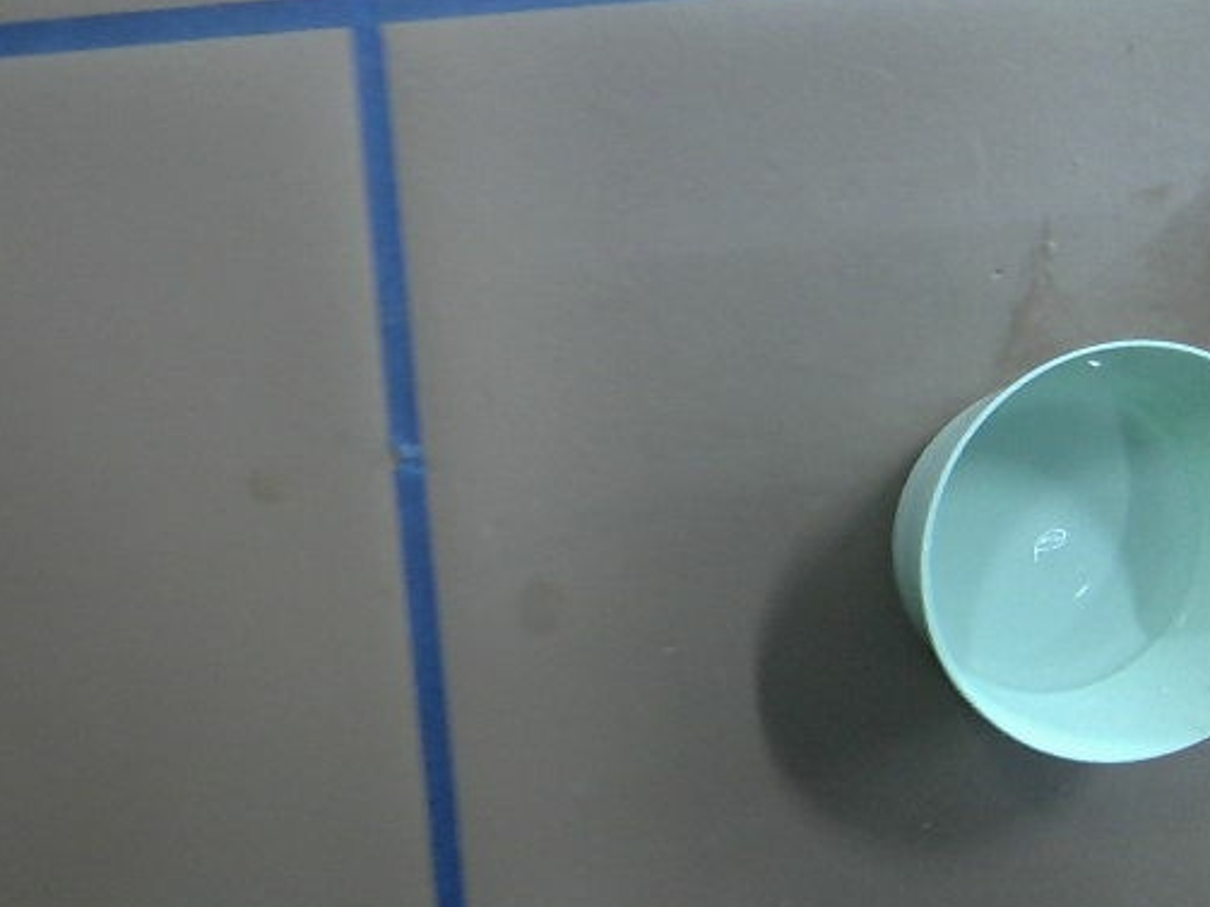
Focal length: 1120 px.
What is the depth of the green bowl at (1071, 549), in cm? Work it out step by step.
Physical size ~ 12.0 cm
Opposite edges: (1059, 357), (1059, 756)
Size in pixels = 756 - 357 = 399 px
Distance = focal length * physical size / size in pixels = 1120 * 12.0 / 399 = 33.7 cm
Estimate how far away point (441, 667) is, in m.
0.35
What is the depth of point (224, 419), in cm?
33.7
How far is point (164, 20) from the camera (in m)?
0.33
